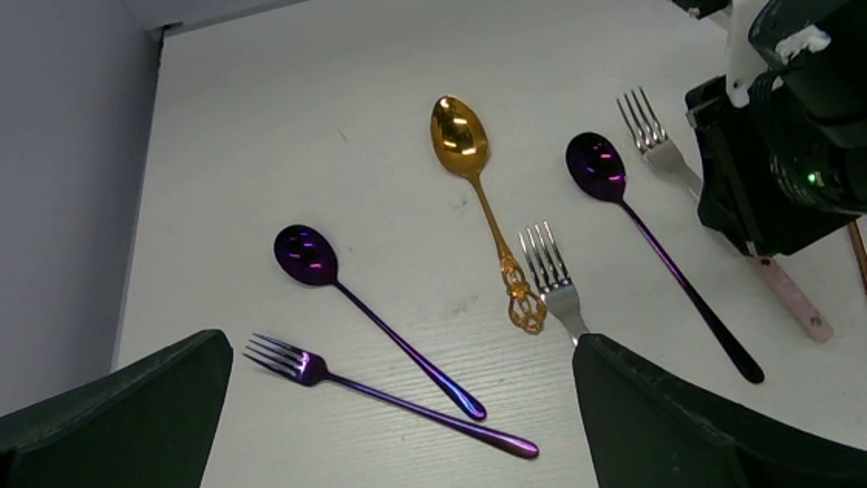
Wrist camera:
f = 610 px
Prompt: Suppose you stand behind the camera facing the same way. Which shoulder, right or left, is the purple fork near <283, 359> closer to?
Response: Left

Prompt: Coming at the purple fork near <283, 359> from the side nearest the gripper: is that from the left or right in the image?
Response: Right

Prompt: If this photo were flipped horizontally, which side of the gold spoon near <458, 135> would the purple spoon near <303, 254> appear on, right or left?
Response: Right

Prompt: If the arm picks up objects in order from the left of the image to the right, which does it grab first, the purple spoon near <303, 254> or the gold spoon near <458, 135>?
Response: The purple spoon

